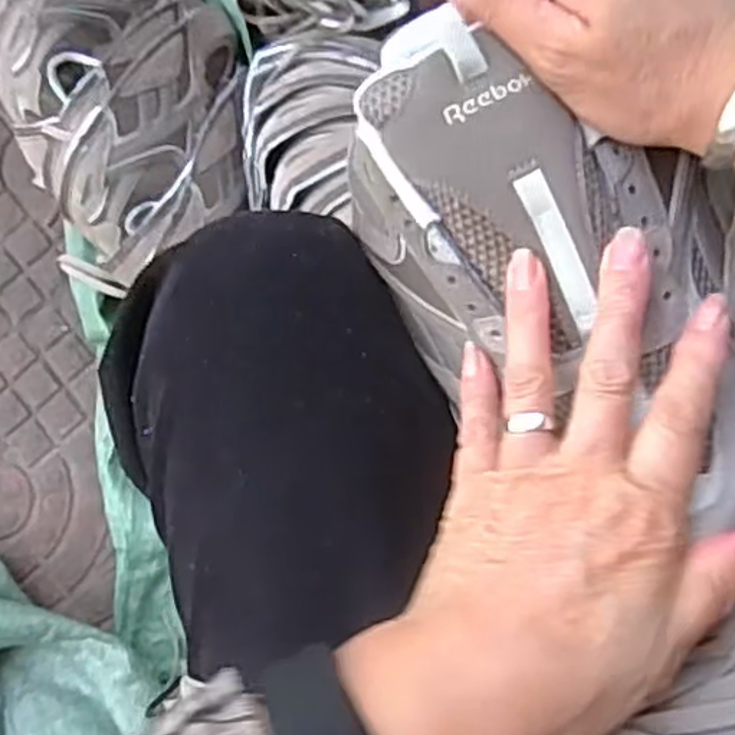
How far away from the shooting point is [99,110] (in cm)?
73.7

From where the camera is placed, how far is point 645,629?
0.248 m

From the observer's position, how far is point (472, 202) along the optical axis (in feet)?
1.001

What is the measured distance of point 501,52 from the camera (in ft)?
0.983

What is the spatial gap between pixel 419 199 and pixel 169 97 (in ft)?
1.759

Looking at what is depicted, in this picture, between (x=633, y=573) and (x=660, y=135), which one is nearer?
(x=633, y=573)

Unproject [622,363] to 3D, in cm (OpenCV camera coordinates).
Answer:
(8.5, -0.1, 28.0)

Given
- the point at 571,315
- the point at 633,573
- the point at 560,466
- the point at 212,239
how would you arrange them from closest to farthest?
the point at 633,573 < the point at 560,466 < the point at 571,315 < the point at 212,239

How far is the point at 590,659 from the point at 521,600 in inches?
1.02

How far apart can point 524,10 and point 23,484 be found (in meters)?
0.779

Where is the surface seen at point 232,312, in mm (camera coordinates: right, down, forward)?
(-51, -20, 334)

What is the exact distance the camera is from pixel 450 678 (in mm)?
231

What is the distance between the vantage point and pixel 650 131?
0.290 m

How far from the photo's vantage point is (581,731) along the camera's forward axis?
0.241m

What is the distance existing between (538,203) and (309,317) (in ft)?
0.323

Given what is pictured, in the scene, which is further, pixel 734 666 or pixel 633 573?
pixel 734 666

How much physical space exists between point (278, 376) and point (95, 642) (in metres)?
0.580

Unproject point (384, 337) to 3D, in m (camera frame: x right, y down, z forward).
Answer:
(0.008, -0.012, 0.360)

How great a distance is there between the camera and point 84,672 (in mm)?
816

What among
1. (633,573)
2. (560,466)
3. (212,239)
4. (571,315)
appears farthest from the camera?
(212,239)

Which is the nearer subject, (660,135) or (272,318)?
(660,135)

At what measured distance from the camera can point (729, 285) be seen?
1.048 feet

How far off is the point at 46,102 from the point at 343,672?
2.246 ft
